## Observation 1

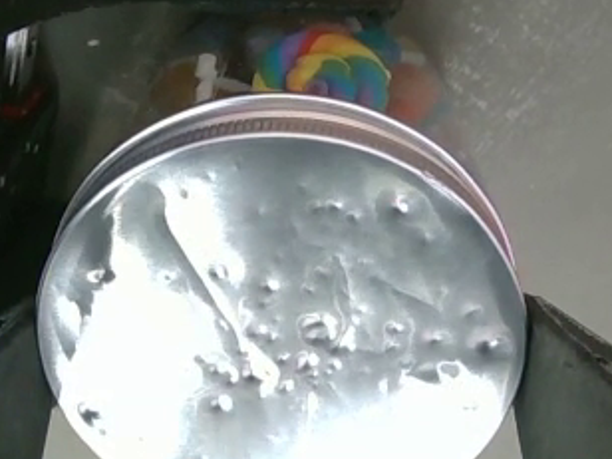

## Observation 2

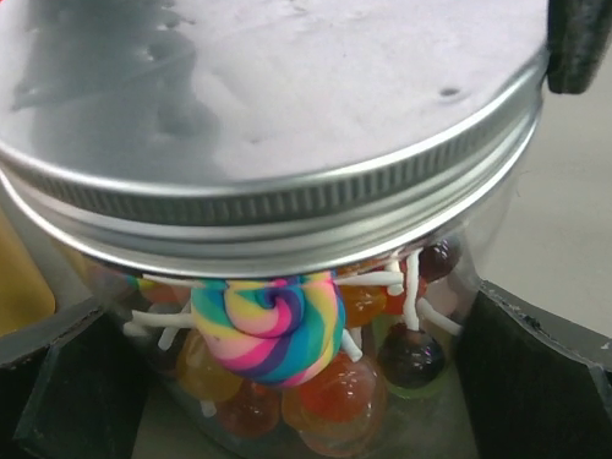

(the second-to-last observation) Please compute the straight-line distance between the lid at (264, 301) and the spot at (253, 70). 70 mm
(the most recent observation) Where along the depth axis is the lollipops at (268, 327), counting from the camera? 72 mm
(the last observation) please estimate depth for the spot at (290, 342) 74 mm
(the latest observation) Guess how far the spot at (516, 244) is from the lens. 165 mm
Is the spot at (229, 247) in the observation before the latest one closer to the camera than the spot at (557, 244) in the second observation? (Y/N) Y
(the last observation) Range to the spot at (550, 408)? 85 mm
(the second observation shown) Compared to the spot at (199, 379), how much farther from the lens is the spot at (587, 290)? 62 mm
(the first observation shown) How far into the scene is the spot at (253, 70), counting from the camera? 179 mm
